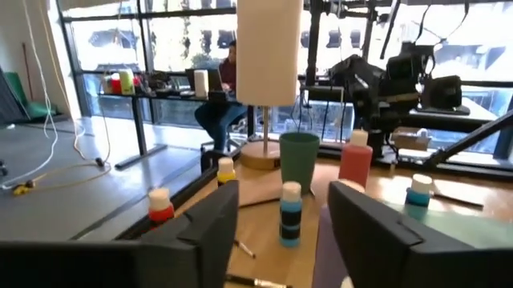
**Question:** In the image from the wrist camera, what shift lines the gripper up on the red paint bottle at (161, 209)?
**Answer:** Left 0.147 m / down 0.150 m

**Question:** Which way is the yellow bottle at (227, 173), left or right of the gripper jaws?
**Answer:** Left

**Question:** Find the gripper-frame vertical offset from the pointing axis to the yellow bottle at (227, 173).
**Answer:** Down 0.152 m

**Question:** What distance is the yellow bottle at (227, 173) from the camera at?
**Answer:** Roughly 0.475 m

